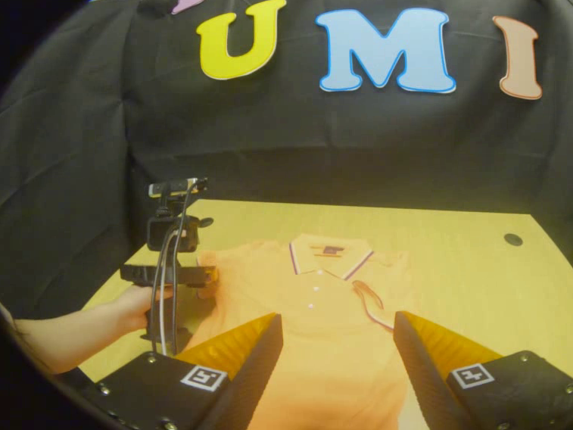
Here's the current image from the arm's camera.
Find the real distance, not the image one, between the orange polo shirt at (314, 329) and the surface at (365, 220). I need it in millimetres.
=> 341 mm
What's the as-the-crow-flies distance from the surface at (428, 339) to the surface at (459, 223) (millimetres)?
=> 526 mm
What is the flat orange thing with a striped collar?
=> A polo shirt.
Can you see whether the surface at (459, 223) or the surface at (138, 163) is farther from the camera?
=> the surface at (138, 163)
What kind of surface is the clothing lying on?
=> A light wooden table.
Looking at this photo, is the surface at (499, 230) or the orange polo shirt at (314, 329) farther from where the picture was taken?
=> the surface at (499, 230)
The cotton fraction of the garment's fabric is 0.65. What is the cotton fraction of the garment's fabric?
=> The cotton fraction of the fabric is 0.65.
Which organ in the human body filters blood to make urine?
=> The kidneys.
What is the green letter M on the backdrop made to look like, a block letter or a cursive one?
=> A block letter, but it's blue, not green.
